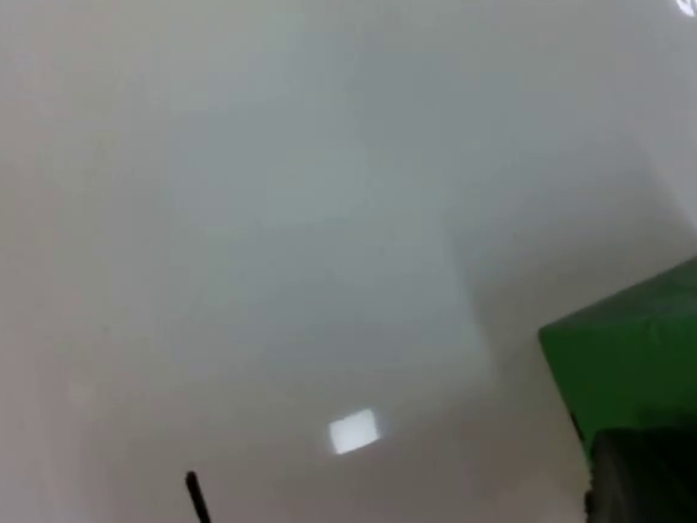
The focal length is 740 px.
What's the distance from my viewpoint to the surface at 144,436? A rough figure will do. Reply in plain English.
The camera sees the surface at 144,436 at a depth of 0.13 m.

Which is at a greater distance from the camera, the surface at 516,106 or the surface at 63,111? Reply in plain English.
From the camera's viewpoint, the farther of the surface at 516,106 and the surface at 63,111 is the surface at 516,106.

Tell me the distance from the camera to the green cube at 655,337. A rough figure will do. Reply in plain English.
By my estimate, the green cube at 655,337 is 0.11 m from the camera.

